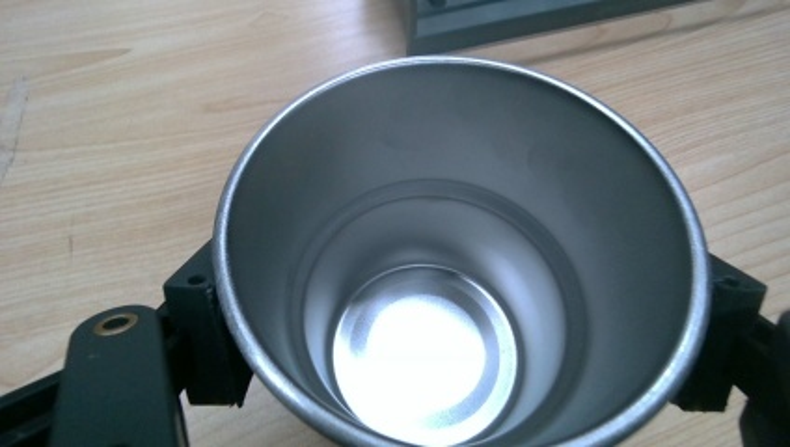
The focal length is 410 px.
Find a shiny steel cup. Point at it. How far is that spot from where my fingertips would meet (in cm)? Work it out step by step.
Where the fingertips would meet: pixel (431, 230), depth ~ 11.2 cm
Shiny steel cup: pixel (431, 325), depth ~ 11.9 cm
Ahead = object depth - fingertip depth = 11.9 - 11.2 = 0.7 cm
Right of the fingertips ~ 0.1 cm
Down from the fingertips ~ 2.8 cm
Straight-line distance = sqrt(ahead**2 + right**2 + down**2) = sqrt(0.7**2 + 0.1**2 + 2.8**2) = 2.9 cm
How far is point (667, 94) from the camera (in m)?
0.20
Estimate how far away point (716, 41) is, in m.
0.22
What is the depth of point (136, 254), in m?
0.16
